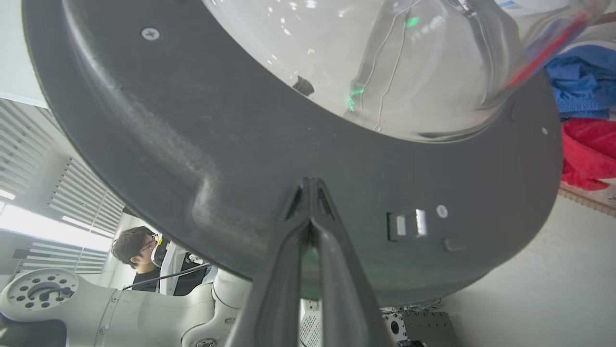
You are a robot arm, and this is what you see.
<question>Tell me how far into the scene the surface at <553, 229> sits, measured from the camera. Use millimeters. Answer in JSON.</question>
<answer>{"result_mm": 413}</answer>
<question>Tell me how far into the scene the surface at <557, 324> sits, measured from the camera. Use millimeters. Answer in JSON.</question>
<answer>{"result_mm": 377}</answer>
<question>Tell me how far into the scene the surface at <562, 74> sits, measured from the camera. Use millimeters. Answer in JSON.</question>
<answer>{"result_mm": 316}</answer>
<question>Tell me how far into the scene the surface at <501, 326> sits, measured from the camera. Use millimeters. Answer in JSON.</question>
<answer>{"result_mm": 456}</answer>
